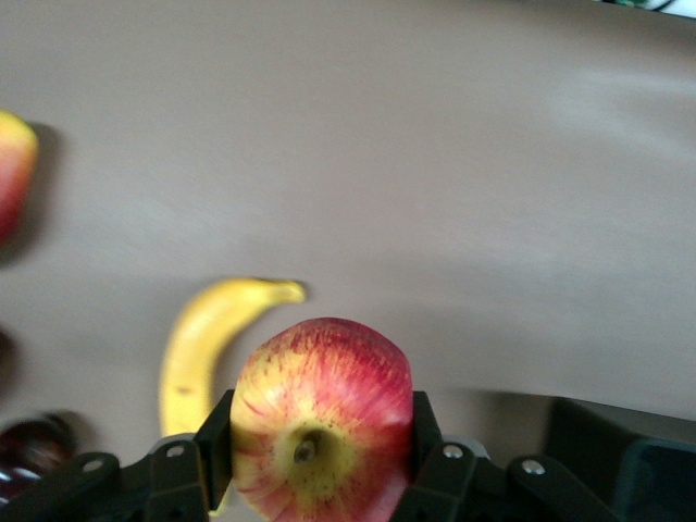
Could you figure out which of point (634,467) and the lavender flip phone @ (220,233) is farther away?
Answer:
lavender flip phone not found
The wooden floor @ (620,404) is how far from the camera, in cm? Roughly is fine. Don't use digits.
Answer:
can't see any wooden floor
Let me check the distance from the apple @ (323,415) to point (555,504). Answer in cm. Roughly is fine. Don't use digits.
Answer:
seven centimetres
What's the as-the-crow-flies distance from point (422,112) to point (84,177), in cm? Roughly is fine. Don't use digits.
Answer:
twenty-seven centimetres
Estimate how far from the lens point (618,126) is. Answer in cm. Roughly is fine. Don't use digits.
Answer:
thirty-five centimetres
